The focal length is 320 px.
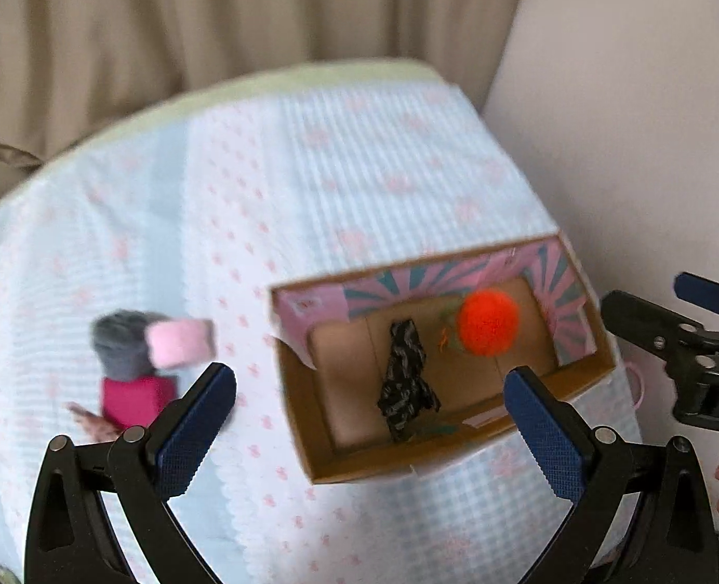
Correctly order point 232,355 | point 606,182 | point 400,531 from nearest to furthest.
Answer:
point 400,531 → point 232,355 → point 606,182

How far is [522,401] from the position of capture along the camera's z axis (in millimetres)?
97

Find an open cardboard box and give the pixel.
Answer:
(314, 442)

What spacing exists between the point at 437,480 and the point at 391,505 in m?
0.05

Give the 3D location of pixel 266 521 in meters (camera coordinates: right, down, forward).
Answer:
(-0.098, 0.236, 0.256)

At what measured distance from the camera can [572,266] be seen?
0.26 meters

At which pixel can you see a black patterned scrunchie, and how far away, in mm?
(405, 380), 292 mm

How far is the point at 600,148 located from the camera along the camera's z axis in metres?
0.41

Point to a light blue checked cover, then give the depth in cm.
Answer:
(345, 166), 45.6 cm

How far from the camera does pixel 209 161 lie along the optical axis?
0.47 meters

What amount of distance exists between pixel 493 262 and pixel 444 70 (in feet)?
1.82

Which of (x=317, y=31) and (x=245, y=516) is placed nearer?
(x=245, y=516)

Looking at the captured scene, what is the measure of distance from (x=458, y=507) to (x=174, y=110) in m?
0.81

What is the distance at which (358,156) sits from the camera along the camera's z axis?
466mm

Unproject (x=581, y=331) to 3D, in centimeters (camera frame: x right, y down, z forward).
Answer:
(22.2, 4.2, 26.4)

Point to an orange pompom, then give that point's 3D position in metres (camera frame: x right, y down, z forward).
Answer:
[487,322], at (0.122, 0.030, 0.290)

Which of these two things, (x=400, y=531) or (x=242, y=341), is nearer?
(x=400, y=531)

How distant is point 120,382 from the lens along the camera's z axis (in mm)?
268

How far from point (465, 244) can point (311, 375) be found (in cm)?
24.8

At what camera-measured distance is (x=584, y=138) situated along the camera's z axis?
43.2 cm

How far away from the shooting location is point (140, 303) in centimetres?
36.1
